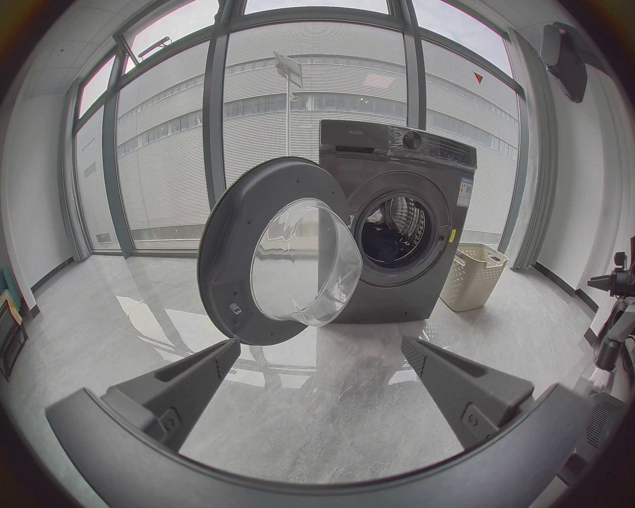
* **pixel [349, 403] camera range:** 46.0 centimeters.
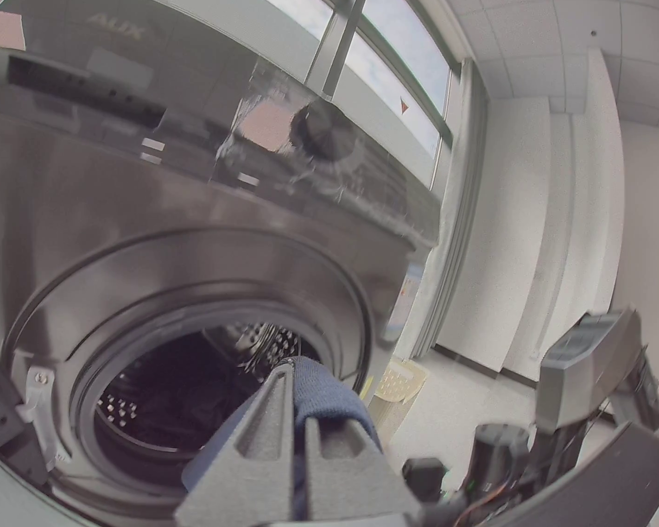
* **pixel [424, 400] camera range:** 133.1 centimeters.
